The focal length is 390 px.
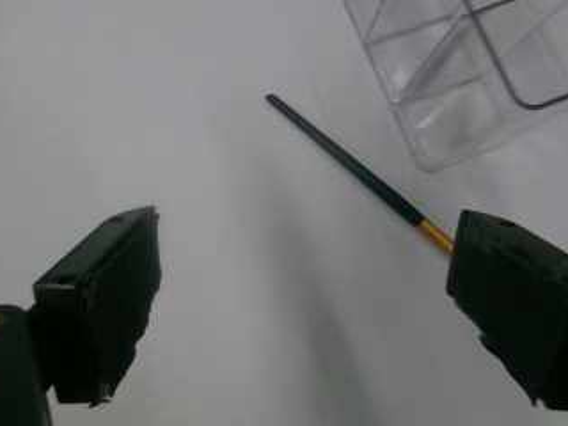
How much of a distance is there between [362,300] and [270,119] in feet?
0.368

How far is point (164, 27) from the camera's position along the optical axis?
0.739ft

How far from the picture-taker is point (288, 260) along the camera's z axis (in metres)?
0.209

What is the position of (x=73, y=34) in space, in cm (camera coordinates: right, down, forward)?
(-12.5, -10.6, 22.2)

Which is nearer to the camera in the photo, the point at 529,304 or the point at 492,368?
the point at 529,304

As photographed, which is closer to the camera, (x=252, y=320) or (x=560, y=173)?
(x=252, y=320)

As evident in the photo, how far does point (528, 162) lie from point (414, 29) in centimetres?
10.1

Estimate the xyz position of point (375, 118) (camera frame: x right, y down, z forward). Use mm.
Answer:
(52, -54, 223)

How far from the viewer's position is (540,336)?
0.070m

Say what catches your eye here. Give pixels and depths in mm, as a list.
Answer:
- brush [352,164]: 215 mm

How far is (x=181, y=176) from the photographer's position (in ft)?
0.698

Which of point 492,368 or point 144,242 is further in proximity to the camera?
point 492,368

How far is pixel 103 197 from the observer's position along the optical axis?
20.9 centimetres

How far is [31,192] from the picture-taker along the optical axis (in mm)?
207

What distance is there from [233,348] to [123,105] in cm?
14.9

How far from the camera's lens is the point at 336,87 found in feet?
0.738

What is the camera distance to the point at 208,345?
200 millimetres

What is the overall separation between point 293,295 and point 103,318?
5.72 inches
